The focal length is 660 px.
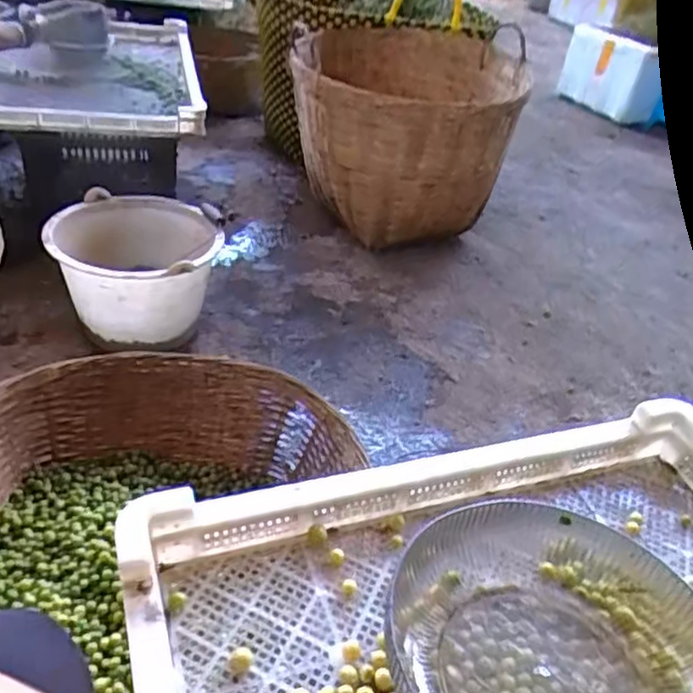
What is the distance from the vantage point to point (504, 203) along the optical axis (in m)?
1.94

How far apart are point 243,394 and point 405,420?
33.6 cm

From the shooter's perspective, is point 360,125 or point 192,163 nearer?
point 360,125

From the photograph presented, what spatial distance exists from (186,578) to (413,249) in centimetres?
124.3

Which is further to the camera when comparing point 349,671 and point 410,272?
point 410,272

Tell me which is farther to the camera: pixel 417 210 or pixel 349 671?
pixel 417 210

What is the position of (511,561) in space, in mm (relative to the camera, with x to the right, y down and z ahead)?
(144, 188, 573)

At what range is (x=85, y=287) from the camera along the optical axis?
113.6 centimetres

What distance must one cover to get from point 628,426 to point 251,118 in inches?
73.47

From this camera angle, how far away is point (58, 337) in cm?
125.0

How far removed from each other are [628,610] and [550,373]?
855 millimetres

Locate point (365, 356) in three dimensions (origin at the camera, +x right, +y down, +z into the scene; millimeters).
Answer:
(38, 21, 1327)

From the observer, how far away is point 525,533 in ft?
1.87

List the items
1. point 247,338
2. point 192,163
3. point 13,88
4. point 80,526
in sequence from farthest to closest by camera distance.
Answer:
point 192,163, point 13,88, point 247,338, point 80,526

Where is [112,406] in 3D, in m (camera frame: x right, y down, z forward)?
(-0.351, 0.090, 0.983)

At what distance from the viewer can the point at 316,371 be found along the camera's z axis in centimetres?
128.1

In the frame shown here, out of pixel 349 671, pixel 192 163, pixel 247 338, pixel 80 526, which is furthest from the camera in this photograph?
pixel 192 163

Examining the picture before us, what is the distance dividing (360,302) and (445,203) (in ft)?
1.09

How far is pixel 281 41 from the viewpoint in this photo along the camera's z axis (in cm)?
197.2

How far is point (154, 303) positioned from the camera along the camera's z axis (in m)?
1.19

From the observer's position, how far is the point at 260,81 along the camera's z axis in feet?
6.87

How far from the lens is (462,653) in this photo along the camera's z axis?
49.8cm

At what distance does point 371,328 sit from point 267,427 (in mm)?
477
